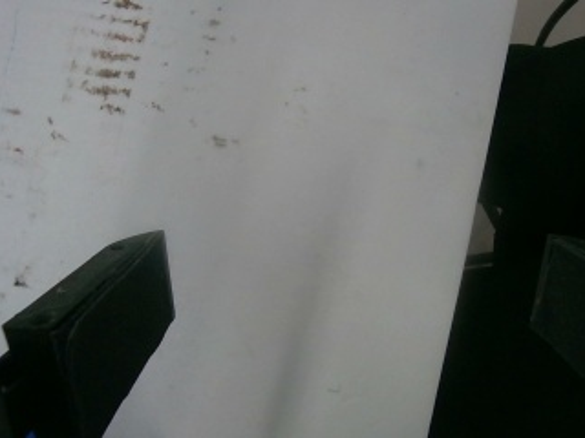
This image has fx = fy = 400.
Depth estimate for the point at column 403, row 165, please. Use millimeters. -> 242 millimeters.
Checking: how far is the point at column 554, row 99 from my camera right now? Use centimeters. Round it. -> 34 centimeters.
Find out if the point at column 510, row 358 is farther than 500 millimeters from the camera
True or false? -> False.
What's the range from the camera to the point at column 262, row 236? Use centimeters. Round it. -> 24 centimeters.
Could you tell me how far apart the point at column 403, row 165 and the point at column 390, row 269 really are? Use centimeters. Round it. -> 6 centimeters.
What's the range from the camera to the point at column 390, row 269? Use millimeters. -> 239 millimeters.
